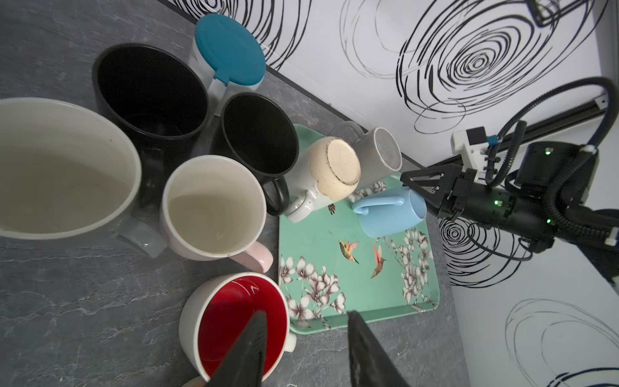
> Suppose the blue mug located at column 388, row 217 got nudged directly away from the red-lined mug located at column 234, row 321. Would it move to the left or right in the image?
right
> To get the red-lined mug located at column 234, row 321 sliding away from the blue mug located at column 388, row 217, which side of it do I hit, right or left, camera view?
right
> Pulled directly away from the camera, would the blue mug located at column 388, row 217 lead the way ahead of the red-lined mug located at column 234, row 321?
yes
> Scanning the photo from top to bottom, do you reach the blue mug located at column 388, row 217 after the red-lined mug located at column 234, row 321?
no
